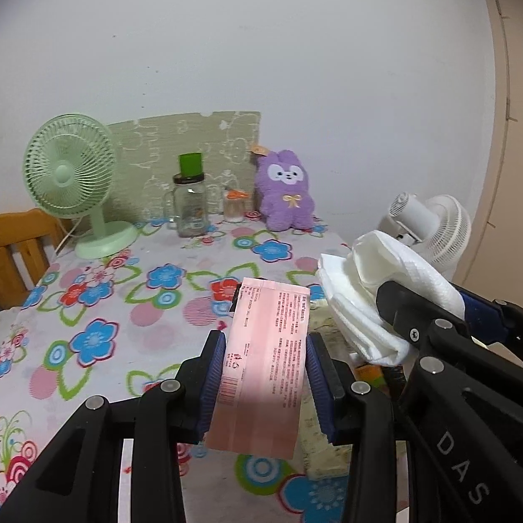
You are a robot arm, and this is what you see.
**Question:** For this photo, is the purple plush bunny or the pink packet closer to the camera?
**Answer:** the pink packet

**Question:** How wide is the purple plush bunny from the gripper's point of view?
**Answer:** around 11.7 centimeters

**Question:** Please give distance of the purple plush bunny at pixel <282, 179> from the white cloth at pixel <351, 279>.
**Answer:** around 52.6 centimeters

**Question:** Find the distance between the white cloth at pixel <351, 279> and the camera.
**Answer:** around 11.9 centimeters

